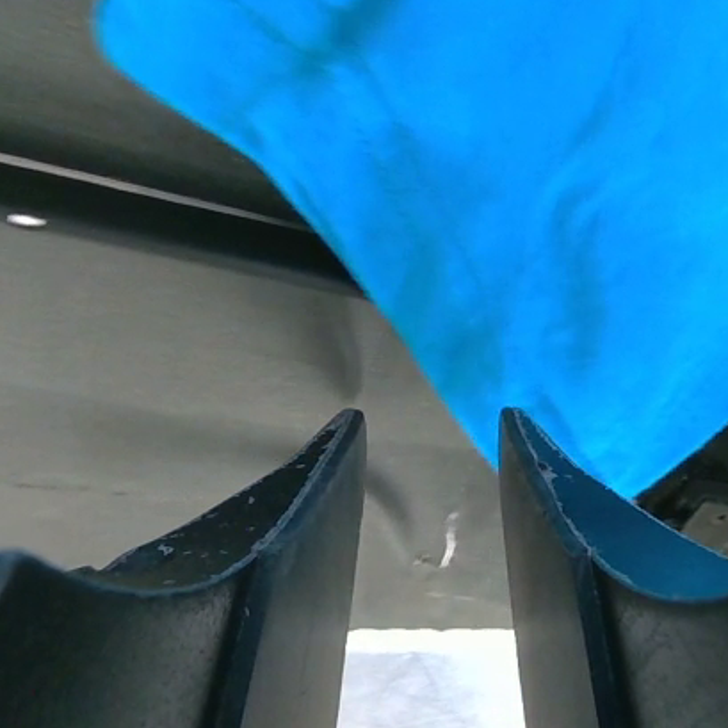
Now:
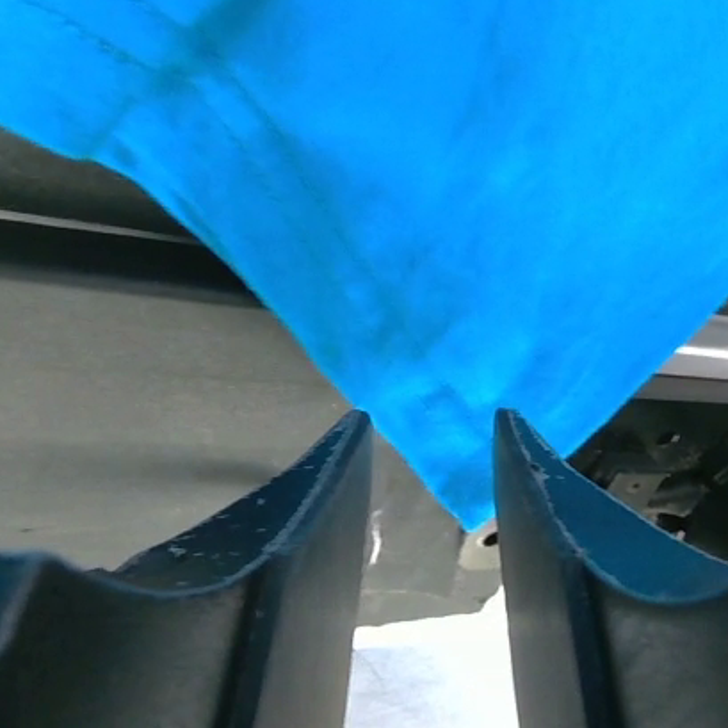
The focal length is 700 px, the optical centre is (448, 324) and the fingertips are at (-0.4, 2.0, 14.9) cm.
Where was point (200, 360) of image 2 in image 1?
[301, 344]
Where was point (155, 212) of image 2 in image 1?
[273, 196]
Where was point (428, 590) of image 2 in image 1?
[494, 598]
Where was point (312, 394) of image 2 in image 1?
[407, 389]
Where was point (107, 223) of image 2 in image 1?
[227, 204]
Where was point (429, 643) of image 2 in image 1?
[489, 653]
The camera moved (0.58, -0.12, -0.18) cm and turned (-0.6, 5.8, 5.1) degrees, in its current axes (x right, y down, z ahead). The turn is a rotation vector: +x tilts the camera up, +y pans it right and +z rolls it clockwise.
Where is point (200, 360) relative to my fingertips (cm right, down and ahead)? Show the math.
Same point in image 1: (301, 344)
Lens distortion: small
Corrected for the turn = (301, 344) rotated by (0.6, -5.8, -5.1) degrees = (227, 354)
Parallax in x = 227 - 200 = 27 px
Pixels from centre = 227 - 448 = -221 px
Depth = (focal length * move right - pixels from centre * move ahead) / parallax = (700 * 0.58 - (-221) * (-0.18)) / 27 = (406 - 39.78) / 27 = 366.22 / 27 = 13.6 cm
Right of the camera = (x - centre x) * depth / focal length = (200 - 448) * 13.6 / 700 = -4.8 cm
Down from the camera = (y - centre y) * depth / focal length = (360 - 324) * 13.6 / 700 = 0.7 cm
From the fingertips = (right, down, depth) - fingertips = (-4.8, 0.7, 13.6) - (-0.4, 2.0, 14.9) = (-4.4, -1.3, -1.3) cm
Between the fingers? maybe
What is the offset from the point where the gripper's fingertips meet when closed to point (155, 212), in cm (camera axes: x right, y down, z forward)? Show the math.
Same point in image 1: (273, 196)
Lens distortion: small
Corrected for the turn = (273, 196) rotated by (0.6, -5.8, -5.1) degrees = (184, 204)
Parallax in x = 184 - 155 = 29 px
Pixels from centre = 184 - 448 = -264 px
Depth = (focal length * move right - pixels from centre * move ahead) / parallax = (700 * 0.58 - (-264) * (-0.18)) / 29 = (406 - 47.52) / 29 = 358.48 / 29 = 12.4 cm
Right of the camera = (x - centre x) * depth / focal length = (155 - 448) * 12.4 / 700 = -5.2 cm
Down from the camera = (y - centre y) * depth / focal length = (212 - 324) * 12.4 / 700 = -2.0 cm
From the fingertips = (right, down, depth) - fingertips = (-5.2, -2.0, 12.4) - (-0.4, 2.0, 14.9) = (-4.8, -4.0, -2.5) cm
Between the fingers? no
